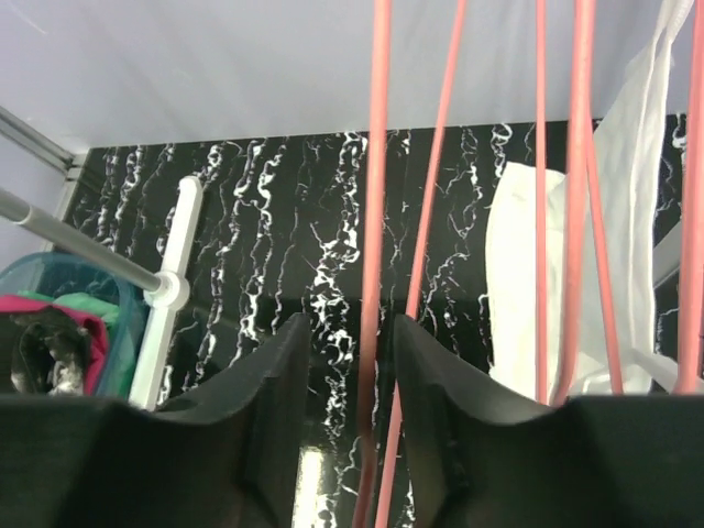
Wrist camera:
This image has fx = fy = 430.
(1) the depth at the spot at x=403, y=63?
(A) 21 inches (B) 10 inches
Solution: A
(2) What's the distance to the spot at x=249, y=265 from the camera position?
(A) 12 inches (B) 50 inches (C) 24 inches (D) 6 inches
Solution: C
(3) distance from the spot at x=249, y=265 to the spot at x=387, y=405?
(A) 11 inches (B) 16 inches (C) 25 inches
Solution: A
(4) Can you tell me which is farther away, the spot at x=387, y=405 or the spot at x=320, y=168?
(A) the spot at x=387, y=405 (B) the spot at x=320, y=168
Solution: B
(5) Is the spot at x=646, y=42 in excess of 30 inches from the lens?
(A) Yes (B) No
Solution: B
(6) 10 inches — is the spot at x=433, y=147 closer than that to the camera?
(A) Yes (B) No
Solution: B
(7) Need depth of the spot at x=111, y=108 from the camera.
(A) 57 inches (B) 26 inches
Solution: B
